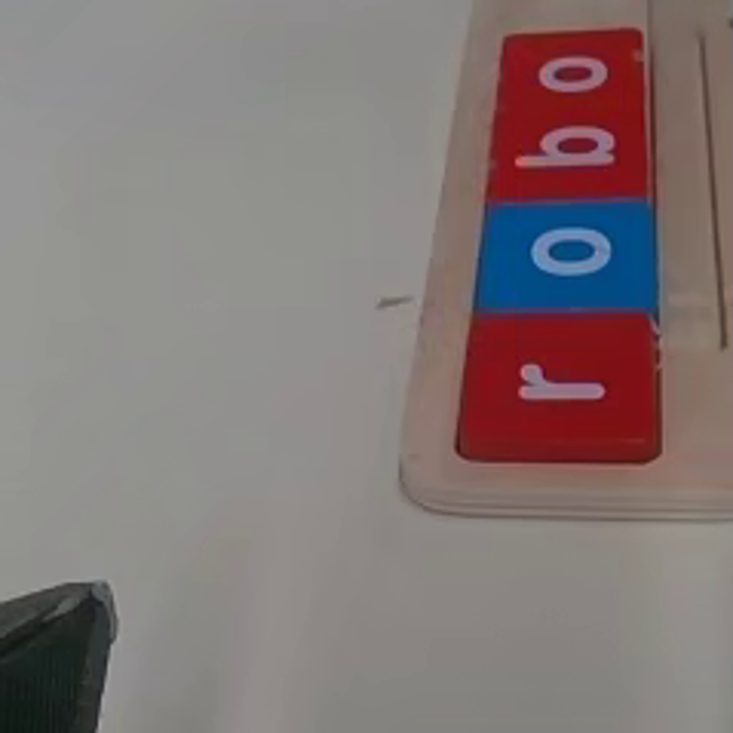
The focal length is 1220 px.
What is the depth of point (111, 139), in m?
0.27
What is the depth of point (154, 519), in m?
0.20
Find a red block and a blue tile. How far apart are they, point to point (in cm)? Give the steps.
Red block: at (562, 387), depth: about 19.2 cm
Blue tile: at (556, 256), depth: about 21.3 cm
Gap across the image: about 2.6 cm
Depth gap = 21.3 - 19.2 = 2.1 cm
Straight-line distance = sqrt(gap across the image^2 + depth gap^2) = sqrt(2.6^2 + 2.1^2) = 3.3 cm
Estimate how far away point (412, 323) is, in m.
0.22
